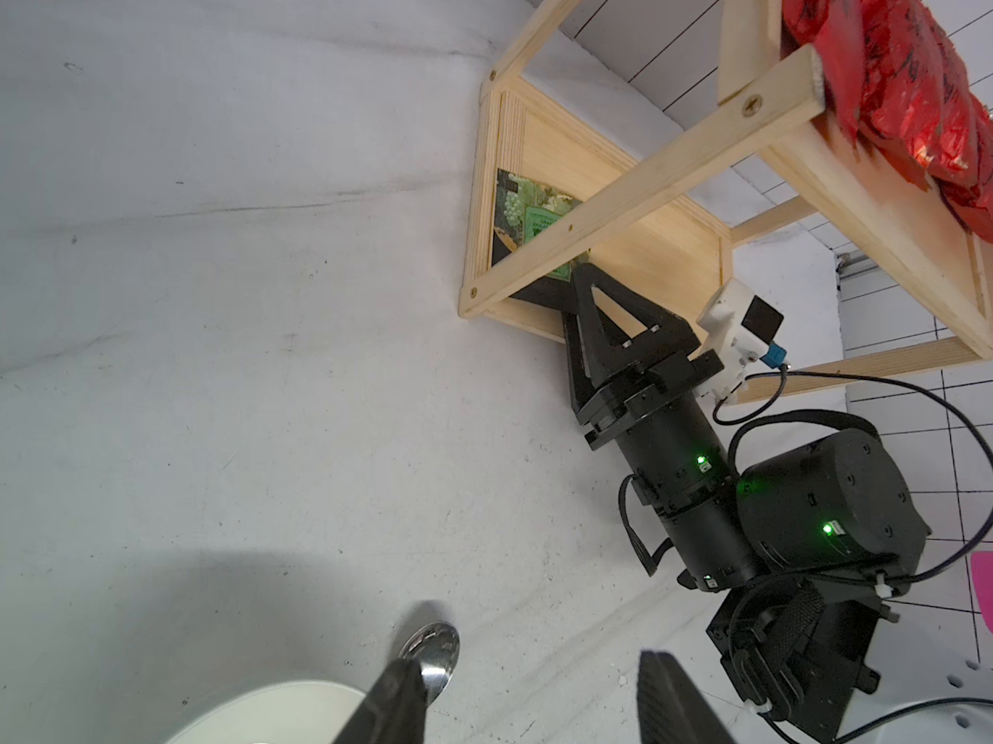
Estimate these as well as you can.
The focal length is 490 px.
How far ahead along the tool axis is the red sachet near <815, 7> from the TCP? 146 millimetres forward.
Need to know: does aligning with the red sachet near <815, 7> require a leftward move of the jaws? nope
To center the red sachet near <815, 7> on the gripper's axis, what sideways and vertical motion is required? 103 millimetres right, 125 millimetres up.
